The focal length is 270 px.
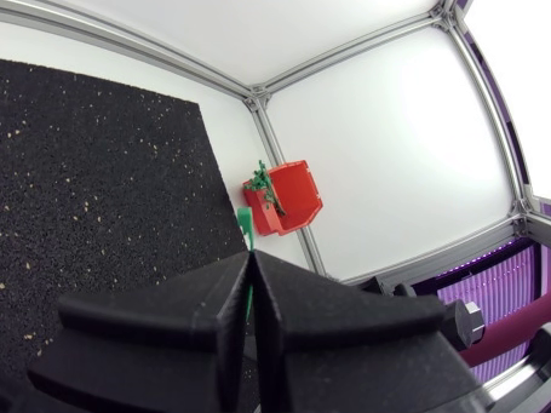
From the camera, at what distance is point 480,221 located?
720mm

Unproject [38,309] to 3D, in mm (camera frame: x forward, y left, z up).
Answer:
(167, 210, -101)

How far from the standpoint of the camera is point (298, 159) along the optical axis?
894 mm

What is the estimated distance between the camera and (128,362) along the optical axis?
32 millimetres

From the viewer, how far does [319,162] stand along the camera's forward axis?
0.874 m

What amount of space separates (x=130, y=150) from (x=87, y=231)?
0.142 metres

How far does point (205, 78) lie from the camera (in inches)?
24.47

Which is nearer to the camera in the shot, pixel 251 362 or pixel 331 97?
pixel 251 362

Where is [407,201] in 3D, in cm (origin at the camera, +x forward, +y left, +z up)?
(79.9, -41.8, 0.8)

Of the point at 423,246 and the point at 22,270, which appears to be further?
the point at 423,246

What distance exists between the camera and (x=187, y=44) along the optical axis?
20.03 inches

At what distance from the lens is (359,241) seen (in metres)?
0.870

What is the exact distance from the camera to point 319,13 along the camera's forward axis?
0.556 meters

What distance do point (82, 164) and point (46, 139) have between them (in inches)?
2.19

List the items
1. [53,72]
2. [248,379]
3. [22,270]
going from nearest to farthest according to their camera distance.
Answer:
[22,270] → [53,72] → [248,379]

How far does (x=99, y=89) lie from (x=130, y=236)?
21.7 centimetres

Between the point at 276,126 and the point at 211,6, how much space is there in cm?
51.2

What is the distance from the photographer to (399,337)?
0.040 metres

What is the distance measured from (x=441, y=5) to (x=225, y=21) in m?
0.692

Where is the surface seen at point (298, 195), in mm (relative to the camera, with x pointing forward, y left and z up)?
(784, -66, 31)

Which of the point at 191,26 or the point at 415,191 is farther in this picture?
the point at 415,191

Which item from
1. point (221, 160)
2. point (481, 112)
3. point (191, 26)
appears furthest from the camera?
point (481, 112)

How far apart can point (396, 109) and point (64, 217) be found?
86.5cm
